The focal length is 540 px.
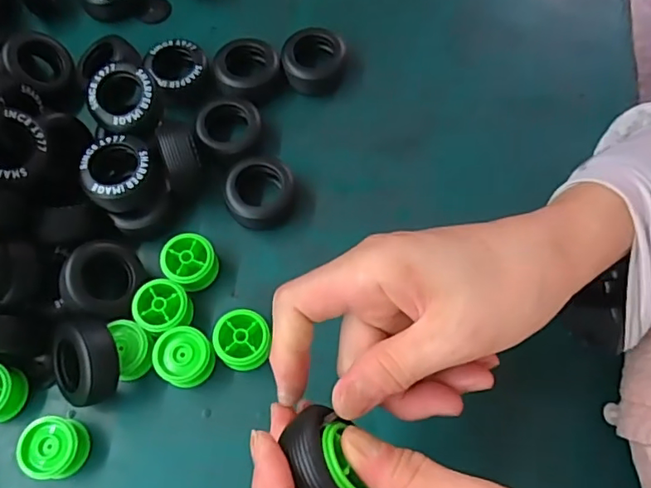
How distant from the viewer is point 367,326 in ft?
0.79

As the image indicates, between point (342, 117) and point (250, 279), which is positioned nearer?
point (250, 279)

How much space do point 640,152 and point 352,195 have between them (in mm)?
179

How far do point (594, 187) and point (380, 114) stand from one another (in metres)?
0.19

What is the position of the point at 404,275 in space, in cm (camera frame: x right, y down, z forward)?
(3.1, 1.3, 21.8)

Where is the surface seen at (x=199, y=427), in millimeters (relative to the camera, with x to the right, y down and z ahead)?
(-77, 112, 320)

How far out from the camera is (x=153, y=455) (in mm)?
314

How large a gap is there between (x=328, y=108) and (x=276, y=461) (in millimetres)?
277

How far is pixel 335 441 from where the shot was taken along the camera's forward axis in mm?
219

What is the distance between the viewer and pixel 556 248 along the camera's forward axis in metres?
0.22

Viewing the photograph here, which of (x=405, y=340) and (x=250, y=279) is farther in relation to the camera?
(x=250, y=279)

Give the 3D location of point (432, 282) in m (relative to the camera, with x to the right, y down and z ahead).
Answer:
(0.043, 0.016, 0.217)

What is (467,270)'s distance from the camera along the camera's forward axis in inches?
8.55

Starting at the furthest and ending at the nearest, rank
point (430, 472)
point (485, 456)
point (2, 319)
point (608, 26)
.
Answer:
point (608, 26), point (485, 456), point (2, 319), point (430, 472)

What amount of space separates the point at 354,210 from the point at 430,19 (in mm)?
184

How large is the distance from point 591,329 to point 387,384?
127 millimetres

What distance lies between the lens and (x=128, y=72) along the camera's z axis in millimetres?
361

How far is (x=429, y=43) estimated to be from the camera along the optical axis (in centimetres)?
43.6

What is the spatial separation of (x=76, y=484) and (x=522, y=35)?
45.2 centimetres

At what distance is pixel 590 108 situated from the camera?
1.337ft

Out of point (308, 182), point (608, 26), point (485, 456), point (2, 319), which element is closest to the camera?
point (2, 319)

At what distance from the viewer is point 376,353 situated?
8.93 inches
